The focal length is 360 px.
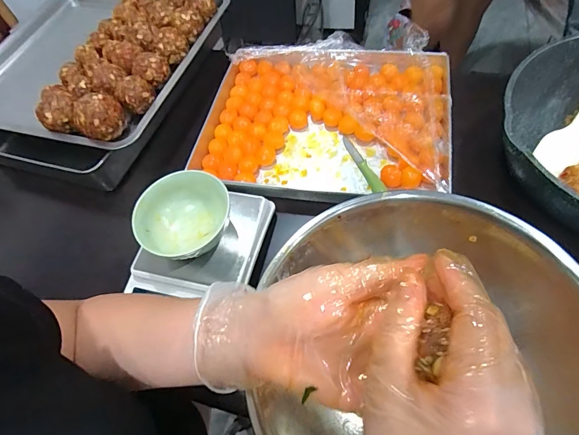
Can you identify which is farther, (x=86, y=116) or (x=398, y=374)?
(x=86, y=116)

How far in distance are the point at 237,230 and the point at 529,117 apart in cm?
46.6

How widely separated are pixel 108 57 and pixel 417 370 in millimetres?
654

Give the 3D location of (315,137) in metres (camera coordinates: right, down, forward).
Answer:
(0.043, -0.131, 0.587)

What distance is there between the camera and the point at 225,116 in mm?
605

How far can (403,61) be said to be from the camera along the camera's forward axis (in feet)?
1.970

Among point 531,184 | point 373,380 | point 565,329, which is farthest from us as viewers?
point 531,184

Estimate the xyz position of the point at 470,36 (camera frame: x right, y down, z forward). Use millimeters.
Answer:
(705, -705, 1385)

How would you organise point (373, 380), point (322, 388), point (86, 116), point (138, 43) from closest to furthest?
point (373, 380), point (322, 388), point (86, 116), point (138, 43)

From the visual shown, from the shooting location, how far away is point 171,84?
574 millimetres

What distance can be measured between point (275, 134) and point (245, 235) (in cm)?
19.3

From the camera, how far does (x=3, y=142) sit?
0.642 m

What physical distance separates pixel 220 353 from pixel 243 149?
38.2 centimetres

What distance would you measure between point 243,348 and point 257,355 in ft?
0.034

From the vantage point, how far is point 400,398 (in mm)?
171

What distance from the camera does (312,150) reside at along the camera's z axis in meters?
0.572

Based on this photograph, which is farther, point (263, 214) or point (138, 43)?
point (138, 43)

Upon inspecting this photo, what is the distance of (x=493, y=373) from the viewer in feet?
0.512

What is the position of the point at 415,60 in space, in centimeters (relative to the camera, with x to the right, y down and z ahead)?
(20.9, -26.1, 59.4)

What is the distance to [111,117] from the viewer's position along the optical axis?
0.511 meters

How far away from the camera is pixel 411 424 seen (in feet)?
0.543

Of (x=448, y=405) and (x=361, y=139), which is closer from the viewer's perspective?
(x=448, y=405)

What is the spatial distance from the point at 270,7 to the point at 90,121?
96.7 centimetres
